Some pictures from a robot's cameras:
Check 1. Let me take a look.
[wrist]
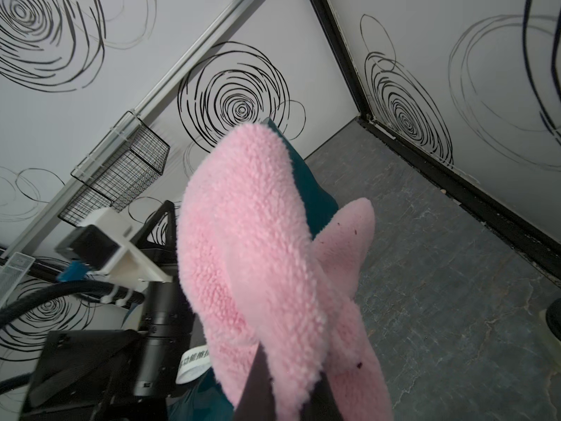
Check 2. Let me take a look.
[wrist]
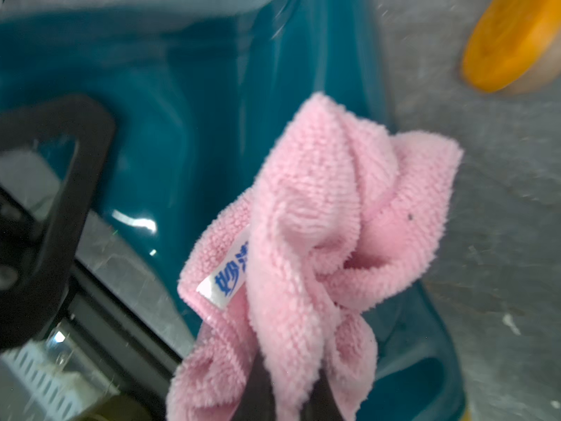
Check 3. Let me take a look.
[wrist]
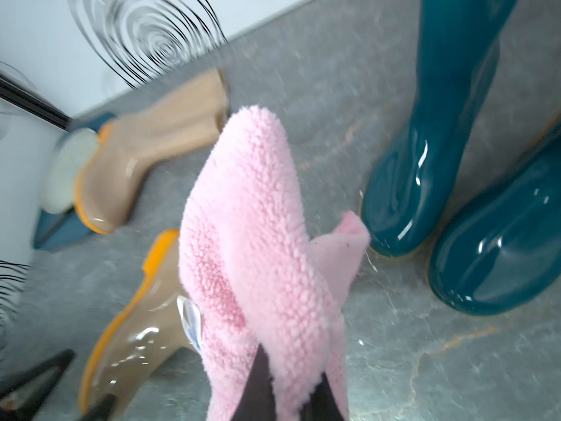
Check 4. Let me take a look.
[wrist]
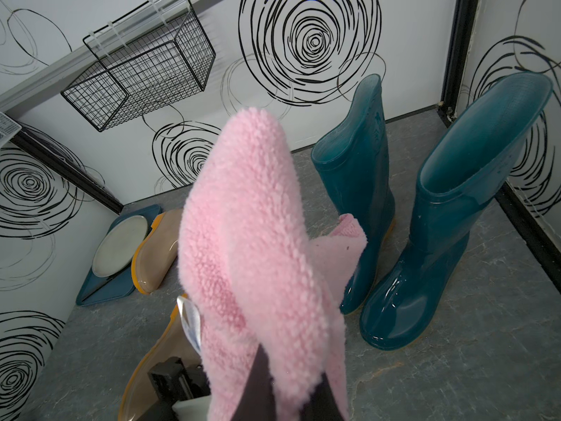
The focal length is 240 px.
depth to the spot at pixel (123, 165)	86 cm
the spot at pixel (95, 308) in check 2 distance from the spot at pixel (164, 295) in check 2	8 cm
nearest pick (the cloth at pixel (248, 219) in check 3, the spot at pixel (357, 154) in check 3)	the cloth at pixel (248, 219) in check 3
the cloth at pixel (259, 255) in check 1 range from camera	7 cm
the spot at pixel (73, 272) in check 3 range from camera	50 cm
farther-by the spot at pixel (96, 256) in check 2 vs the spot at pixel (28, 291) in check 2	18 cm
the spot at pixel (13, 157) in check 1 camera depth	67 cm
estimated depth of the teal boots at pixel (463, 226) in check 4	26 cm
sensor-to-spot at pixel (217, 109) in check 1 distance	70 cm
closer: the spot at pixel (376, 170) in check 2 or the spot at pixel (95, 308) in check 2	the spot at pixel (376, 170) in check 2
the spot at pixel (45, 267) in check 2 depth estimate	9 cm
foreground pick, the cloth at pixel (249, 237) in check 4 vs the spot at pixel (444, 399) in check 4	the cloth at pixel (249, 237) in check 4
